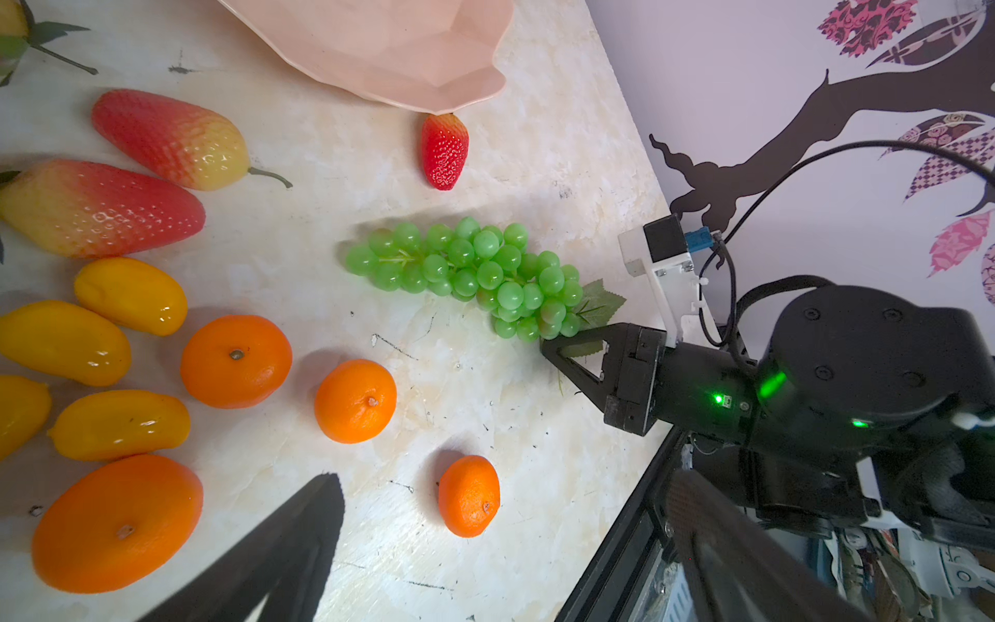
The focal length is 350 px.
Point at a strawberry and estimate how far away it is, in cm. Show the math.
Position in the image: (443, 150)
Opposite edges: (420, 152), (468, 152)
Span in the image = 468 − 420 = 48 px
Physical span ≈ 3.8 cm
Distance from the camera = focal length × physical span / span in the image = 350 × 3.8 / 48 = 27.7 cm
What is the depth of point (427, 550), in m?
0.216
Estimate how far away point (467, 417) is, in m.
0.254
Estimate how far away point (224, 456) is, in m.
0.168
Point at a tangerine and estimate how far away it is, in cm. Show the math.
Position in the image: (355, 401)
Opposite edges: (326, 378), (385, 426)
Span in the image = √((385 − 326)² + (426 − 378)²) = 76 px
Physical span ≈ 4.0 cm
Distance from the camera = focal length × physical span / span in the image = 350 × 4.0 / 76 = 18.4 cm
